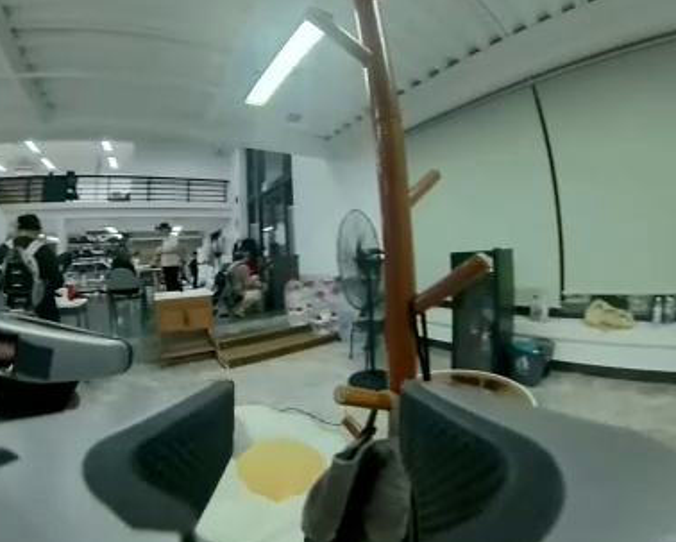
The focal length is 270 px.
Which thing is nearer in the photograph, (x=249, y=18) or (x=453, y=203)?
(x=249, y=18)

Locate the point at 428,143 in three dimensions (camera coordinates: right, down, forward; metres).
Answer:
(1.118, -1.515, 3.003)

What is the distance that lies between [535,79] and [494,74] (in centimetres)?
40.7

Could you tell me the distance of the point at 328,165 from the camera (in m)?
4.209

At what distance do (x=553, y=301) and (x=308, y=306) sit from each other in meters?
2.736

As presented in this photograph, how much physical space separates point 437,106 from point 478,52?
27.92 inches

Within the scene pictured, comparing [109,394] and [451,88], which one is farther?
[451,88]

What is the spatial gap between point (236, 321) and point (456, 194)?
314.2 cm

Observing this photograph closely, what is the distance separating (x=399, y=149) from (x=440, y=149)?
311.9 cm

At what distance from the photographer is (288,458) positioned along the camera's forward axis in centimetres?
107.2

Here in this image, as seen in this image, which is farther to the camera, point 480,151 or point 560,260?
point 480,151

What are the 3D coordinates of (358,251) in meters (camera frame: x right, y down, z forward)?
(0.167, -0.156, 2.155)

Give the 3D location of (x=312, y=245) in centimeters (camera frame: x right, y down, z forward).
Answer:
(-46.1, -44.7, 479.4)

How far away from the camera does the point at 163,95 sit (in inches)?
86.97

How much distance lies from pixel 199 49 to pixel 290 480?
3009 mm

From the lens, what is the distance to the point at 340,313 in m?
3.389

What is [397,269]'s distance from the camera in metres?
0.280

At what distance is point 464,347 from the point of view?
207.3 centimetres

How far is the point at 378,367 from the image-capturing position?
256.2cm

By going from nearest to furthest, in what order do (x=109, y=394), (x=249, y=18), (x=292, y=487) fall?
(x=292, y=487)
(x=249, y=18)
(x=109, y=394)

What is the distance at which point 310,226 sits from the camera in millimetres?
4770

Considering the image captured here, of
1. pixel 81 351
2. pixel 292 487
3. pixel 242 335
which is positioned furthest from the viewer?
pixel 242 335

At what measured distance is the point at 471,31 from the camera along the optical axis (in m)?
1.746
